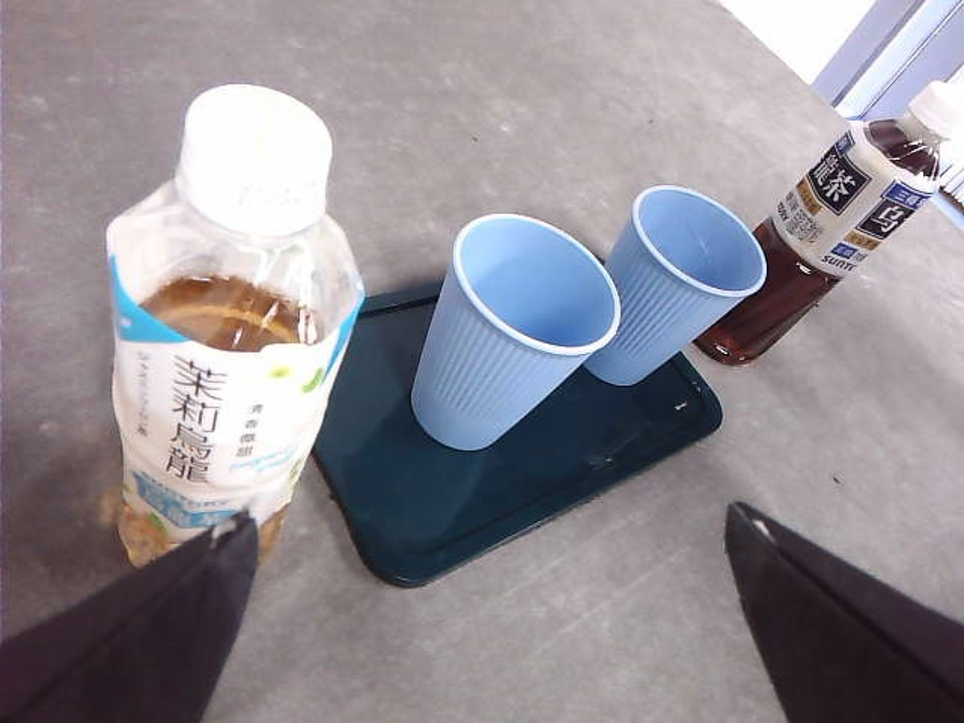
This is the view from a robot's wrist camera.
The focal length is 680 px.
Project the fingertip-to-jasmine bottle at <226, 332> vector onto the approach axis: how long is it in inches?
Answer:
Estimated 1.9 inches.
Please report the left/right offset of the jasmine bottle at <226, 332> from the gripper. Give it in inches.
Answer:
Should be 2.5 inches to the left.
